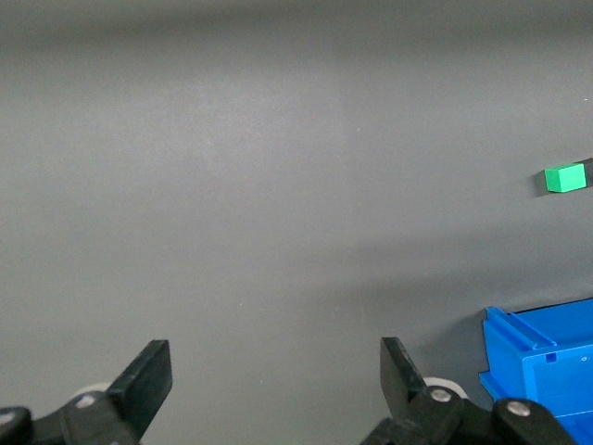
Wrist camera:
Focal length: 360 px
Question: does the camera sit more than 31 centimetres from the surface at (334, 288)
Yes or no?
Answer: yes

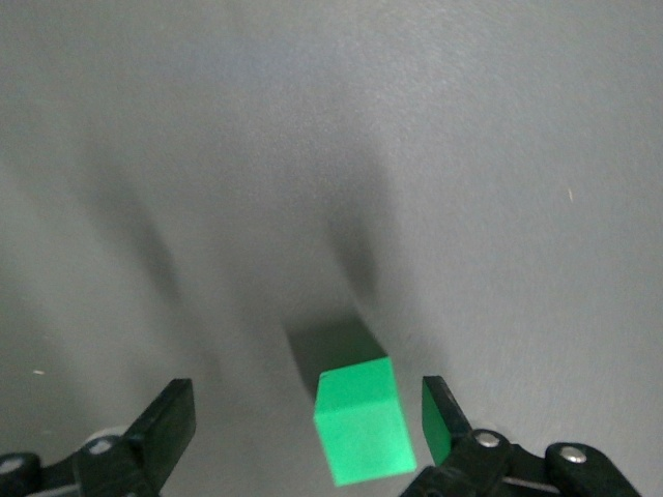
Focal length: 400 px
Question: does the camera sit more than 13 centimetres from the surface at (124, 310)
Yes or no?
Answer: yes

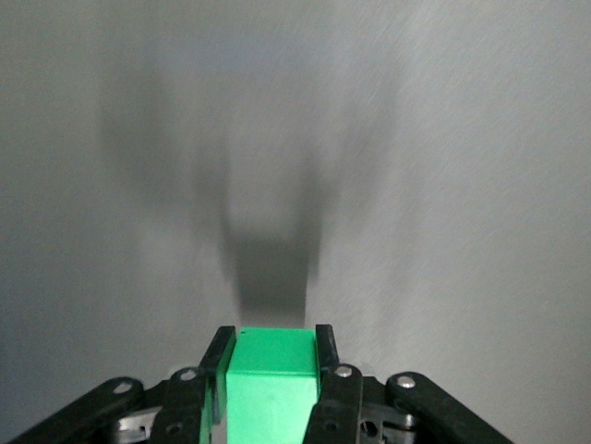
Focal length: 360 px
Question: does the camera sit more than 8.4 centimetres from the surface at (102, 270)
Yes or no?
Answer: yes

